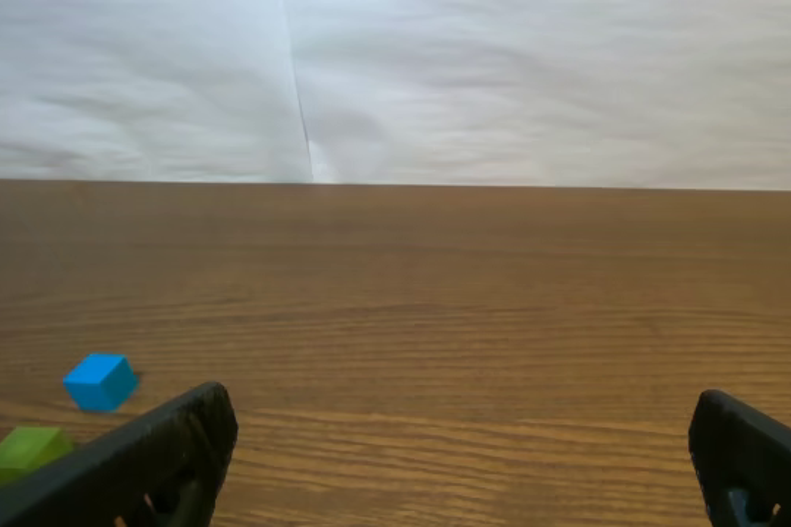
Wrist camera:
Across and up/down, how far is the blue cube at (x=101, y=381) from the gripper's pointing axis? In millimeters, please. In gripper coordinates, pointing the fingers straight at the blue cube at (x=101, y=381) calls for a shift of 237 millimeters to the left and 139 millimeters down.
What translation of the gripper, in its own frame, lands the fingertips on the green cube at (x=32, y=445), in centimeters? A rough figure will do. Move 24 centimeters to the left, 14 centimeters down and 11 centimeters forward.
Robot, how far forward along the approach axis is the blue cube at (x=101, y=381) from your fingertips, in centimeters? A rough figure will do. Estimated 16 centimeters.
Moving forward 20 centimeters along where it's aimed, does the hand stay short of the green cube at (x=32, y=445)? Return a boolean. false
